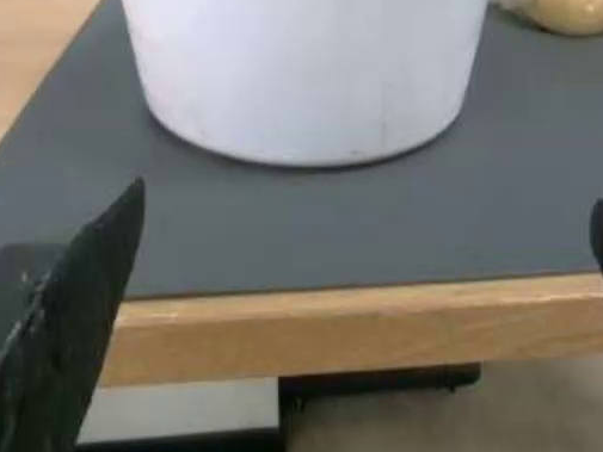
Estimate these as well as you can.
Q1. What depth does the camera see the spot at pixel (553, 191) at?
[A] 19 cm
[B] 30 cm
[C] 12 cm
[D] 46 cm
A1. B

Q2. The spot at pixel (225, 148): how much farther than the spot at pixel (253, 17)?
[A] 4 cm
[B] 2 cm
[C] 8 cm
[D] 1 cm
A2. A

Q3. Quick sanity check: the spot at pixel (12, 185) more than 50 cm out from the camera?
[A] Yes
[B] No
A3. B

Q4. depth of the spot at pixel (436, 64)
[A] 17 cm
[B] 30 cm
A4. B

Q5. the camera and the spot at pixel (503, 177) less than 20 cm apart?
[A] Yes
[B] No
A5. B

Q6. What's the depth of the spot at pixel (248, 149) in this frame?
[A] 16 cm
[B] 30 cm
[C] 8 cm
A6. B

